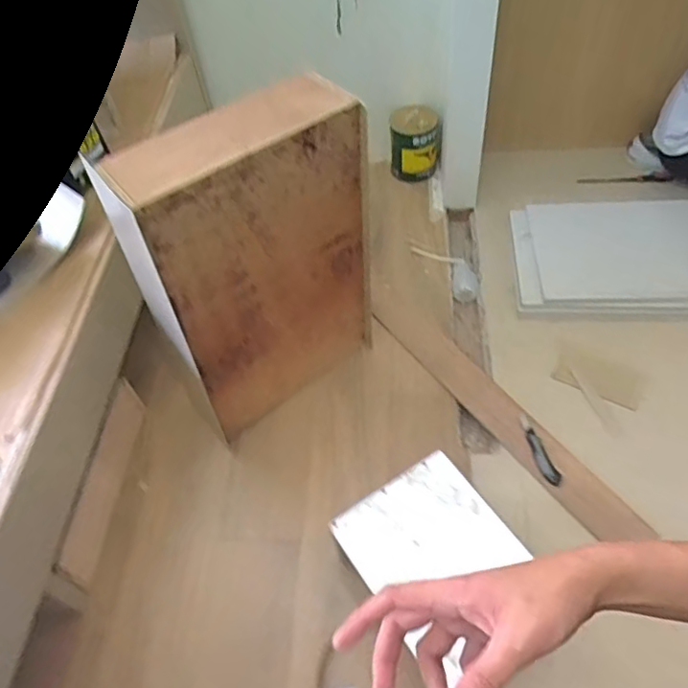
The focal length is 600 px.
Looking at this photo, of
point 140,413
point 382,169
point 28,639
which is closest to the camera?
point 28,639

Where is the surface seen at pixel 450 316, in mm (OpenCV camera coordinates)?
(309, -79, 1724)

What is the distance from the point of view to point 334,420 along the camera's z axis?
1.49 meters

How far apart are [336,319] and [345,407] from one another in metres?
0.23

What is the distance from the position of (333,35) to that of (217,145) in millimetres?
1109

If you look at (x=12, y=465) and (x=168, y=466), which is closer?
(x=12, y=465)

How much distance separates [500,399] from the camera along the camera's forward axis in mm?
1506

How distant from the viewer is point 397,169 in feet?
6.94

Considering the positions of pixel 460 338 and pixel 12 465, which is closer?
pixel 12 465

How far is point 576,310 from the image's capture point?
163.0cm

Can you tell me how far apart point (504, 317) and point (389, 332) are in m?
0.33

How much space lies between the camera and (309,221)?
126.2 centimetres

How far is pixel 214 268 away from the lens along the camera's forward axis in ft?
3.77

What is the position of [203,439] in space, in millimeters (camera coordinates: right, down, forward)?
(-378, 257, 1607)

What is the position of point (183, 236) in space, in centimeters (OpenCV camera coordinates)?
(-28.2, -18.9, 104.6)

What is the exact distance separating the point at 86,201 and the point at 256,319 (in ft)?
1.55

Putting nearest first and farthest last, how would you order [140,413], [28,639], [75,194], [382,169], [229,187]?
1. [229,187]
2. [28,639]
3. [75,194]
4. [140,413]
5. [382,169]

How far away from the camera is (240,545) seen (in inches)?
53.81

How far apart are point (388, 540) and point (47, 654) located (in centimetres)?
75.2

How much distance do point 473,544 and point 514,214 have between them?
1109mm

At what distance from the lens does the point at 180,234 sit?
1039mm

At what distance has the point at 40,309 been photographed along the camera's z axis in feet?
4.26

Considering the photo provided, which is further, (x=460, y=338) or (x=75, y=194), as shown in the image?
(x=460, y=338)
